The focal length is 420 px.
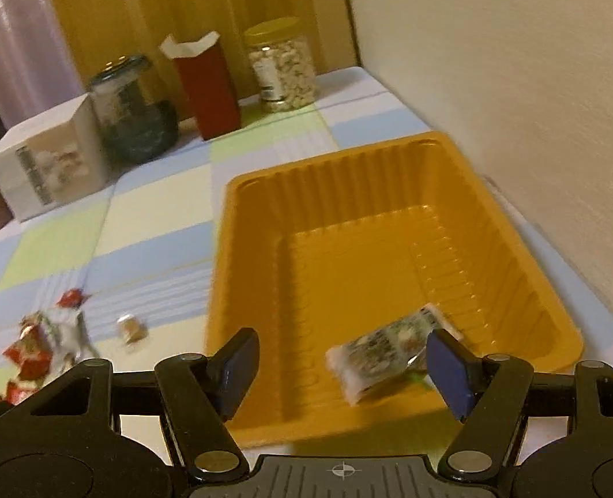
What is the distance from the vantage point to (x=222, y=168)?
57.2 centimetres

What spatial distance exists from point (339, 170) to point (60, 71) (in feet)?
4.86

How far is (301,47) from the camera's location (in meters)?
0.61

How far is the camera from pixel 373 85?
2.173ft

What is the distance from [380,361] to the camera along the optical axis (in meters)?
0.27

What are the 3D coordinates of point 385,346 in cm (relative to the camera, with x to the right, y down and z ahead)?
(5.1, 6.4, 27.4)

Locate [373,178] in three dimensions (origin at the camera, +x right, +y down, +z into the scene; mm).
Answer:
(62, -65, 395)

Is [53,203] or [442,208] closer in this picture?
[442,208]

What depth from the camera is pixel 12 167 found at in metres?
0.57

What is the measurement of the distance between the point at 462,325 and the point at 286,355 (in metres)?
0.13

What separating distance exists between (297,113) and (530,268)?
0.49 metres

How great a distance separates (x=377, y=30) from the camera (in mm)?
601

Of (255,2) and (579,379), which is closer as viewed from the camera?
(579,379)

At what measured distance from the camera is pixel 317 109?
0.64m

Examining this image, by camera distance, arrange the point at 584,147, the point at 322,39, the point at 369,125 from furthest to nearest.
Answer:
the point at 322,39
the point at 369,125
the point at 584,147

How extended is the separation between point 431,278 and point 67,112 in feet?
1.96

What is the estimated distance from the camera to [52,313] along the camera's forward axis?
0.43 metres
